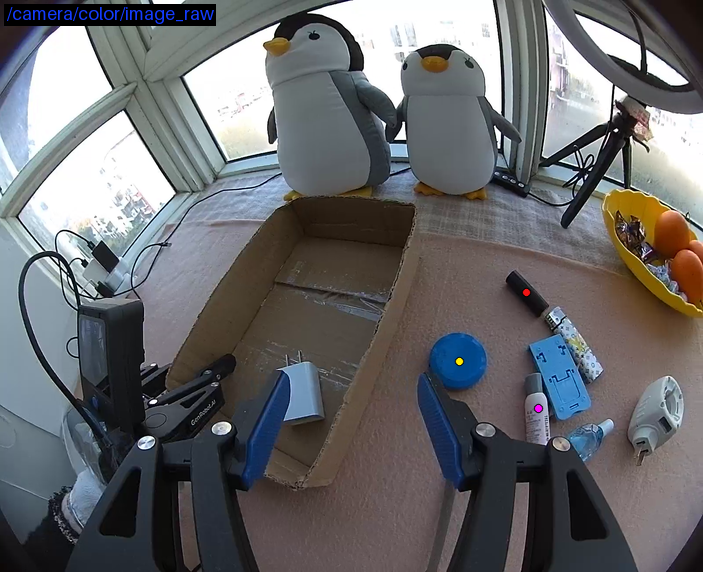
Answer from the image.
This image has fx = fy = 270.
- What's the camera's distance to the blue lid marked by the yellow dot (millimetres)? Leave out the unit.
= 209
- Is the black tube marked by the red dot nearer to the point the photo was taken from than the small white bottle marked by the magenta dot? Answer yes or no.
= No.
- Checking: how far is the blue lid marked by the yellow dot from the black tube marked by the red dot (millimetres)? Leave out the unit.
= 102
